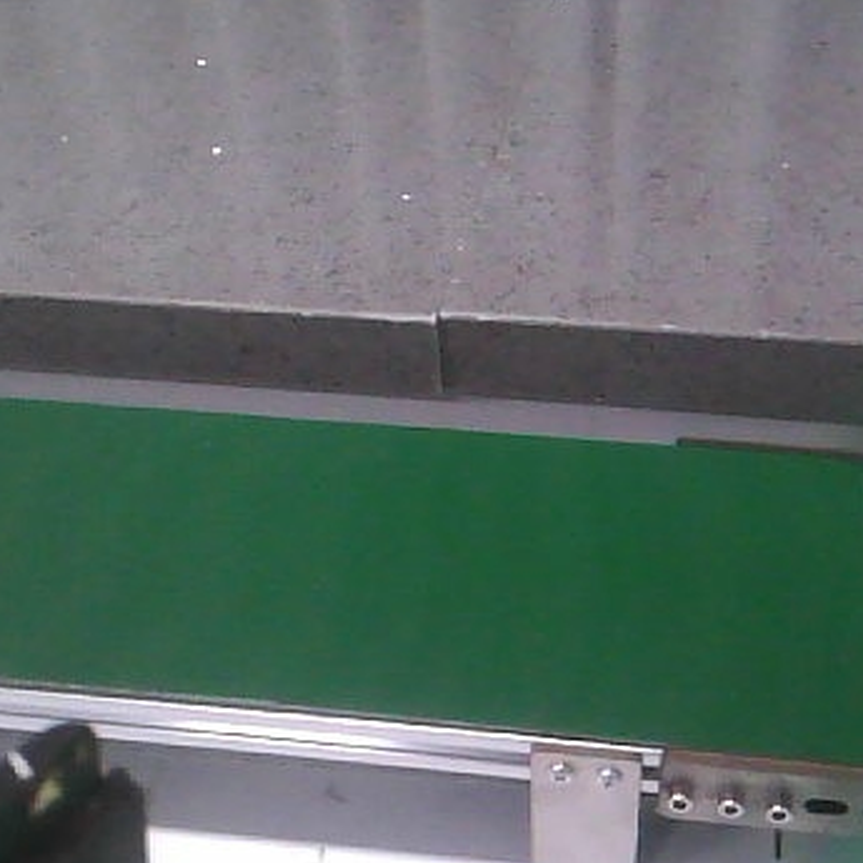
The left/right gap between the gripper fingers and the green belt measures eight centimetres left.
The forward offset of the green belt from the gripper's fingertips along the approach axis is thirty centimetres.
